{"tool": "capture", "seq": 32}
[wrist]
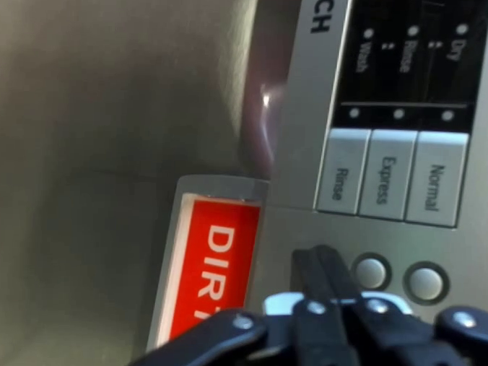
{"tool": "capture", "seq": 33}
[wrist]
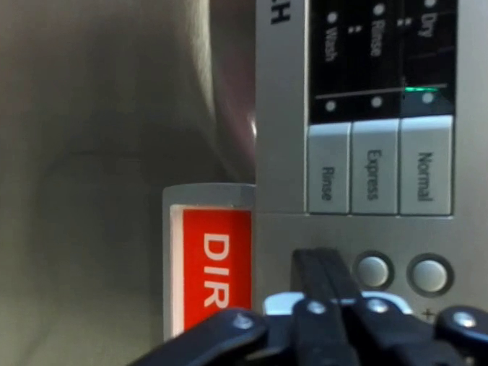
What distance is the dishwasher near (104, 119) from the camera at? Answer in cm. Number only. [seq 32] 31.6
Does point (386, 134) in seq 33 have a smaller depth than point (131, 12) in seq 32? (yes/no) yes
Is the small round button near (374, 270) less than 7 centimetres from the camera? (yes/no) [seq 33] no
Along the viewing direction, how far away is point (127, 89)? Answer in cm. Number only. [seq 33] 28.3
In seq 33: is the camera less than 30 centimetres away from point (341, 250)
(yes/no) yes
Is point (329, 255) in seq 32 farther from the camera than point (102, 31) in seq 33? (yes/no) no
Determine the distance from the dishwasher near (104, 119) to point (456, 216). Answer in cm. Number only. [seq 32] 21.5
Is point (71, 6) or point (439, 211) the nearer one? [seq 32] point (439, 211)
